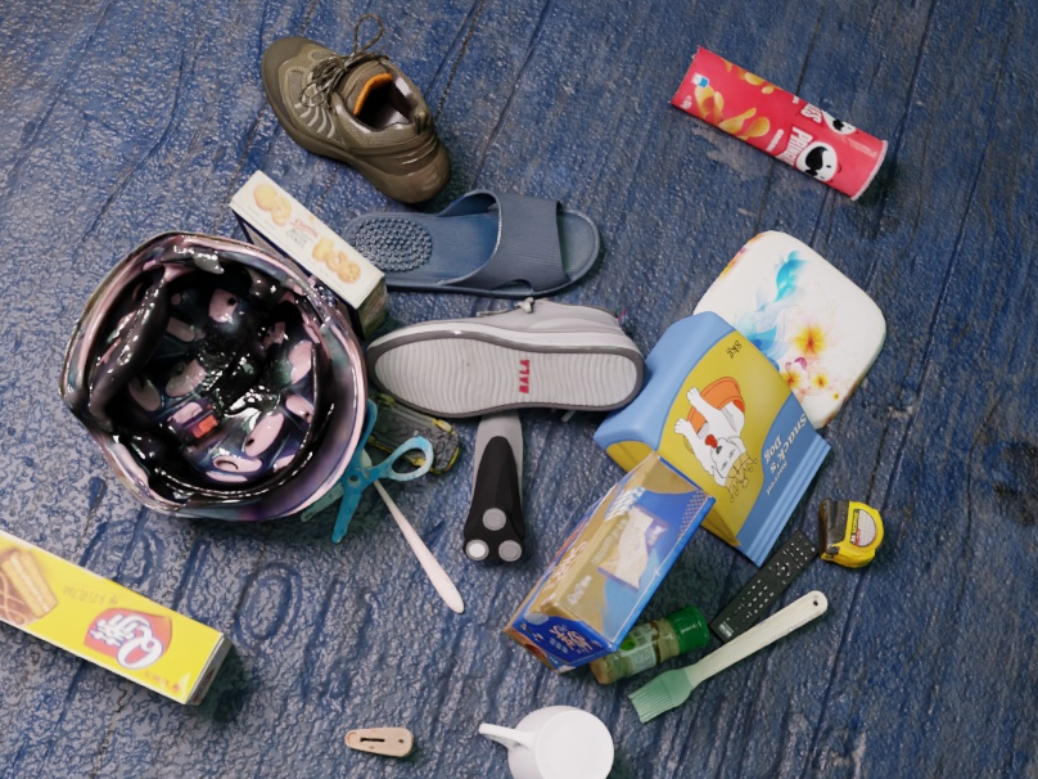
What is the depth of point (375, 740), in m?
1.01
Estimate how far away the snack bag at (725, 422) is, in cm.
114.7
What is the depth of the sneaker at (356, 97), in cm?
111.8
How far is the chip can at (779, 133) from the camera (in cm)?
128.6
